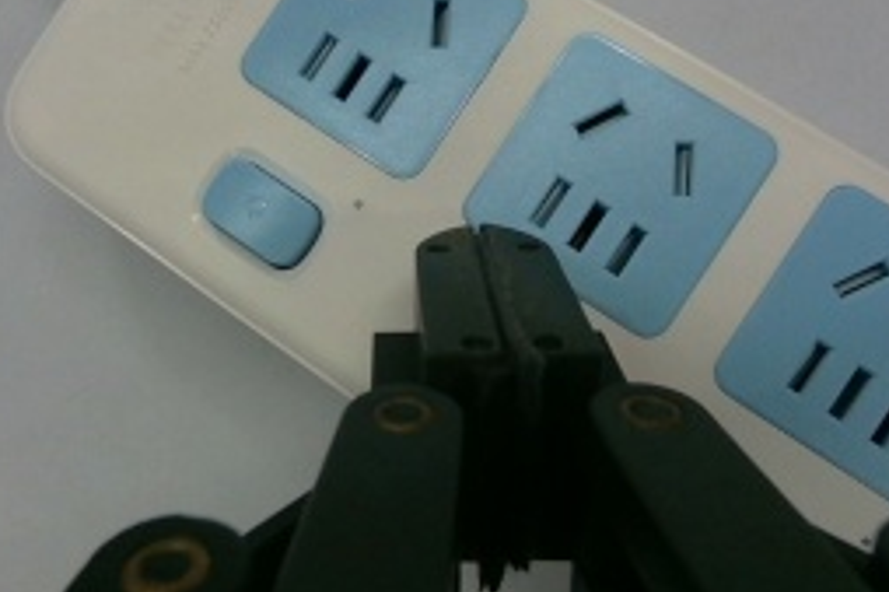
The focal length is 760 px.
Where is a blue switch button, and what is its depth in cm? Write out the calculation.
Position in the image: (264, 204)
Edges: (215, 183), (311, 247)
Size in pixels = sqrt((311 - 215)**2 + (247 - 183)**2) = 115 px
Actual size ~ 1.8 cm
Distance = focal length * actual size / size in pixels = 760 * 1.8 / 115 = 11.9 cm
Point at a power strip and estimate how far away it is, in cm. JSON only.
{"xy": [131, 12], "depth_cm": 12.4}
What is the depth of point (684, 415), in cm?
7.0
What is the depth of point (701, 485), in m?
0.061
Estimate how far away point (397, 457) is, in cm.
6.4
